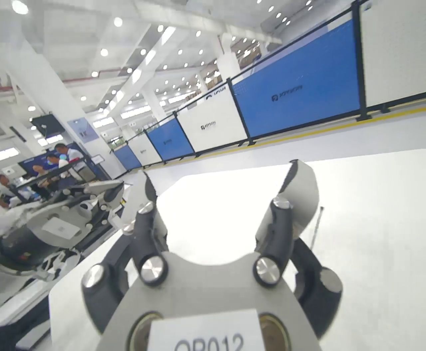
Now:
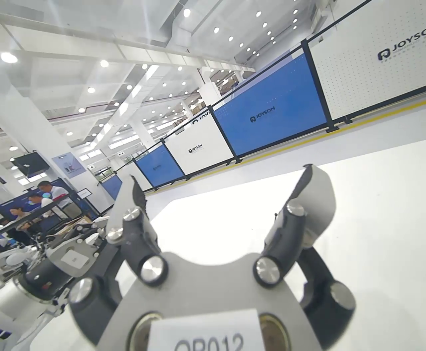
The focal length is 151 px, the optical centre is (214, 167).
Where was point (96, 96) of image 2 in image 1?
[109, 60]
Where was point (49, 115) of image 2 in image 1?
[63, 76]
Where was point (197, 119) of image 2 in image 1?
[211, 95]
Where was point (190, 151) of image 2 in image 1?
[202, 127]
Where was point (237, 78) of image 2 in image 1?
[260, 50]
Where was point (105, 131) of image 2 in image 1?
[117, 99]
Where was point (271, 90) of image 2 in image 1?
[302, 65]
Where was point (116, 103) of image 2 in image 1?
[129, 69]
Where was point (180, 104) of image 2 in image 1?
[195, 76]
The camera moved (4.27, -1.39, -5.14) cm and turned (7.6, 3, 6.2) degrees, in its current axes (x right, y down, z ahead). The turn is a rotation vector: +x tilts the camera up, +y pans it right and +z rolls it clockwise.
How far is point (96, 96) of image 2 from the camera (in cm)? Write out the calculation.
Match in image 1: (109, 60)
Lens distortion: small
With the camera's turn undone = (109, 60) rotated by (-7.6, -3, -6.2) degrees = (96, 96)
Disparity in x = 96 − 96 = 0 px, too small to triangulate
Depth by eye ≈ 633.7 cm
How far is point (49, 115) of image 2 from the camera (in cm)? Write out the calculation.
Match in image 1: (63, 76)
Lens distortion: too large to triangulate
Depth by eye ≈ 587.1 cm
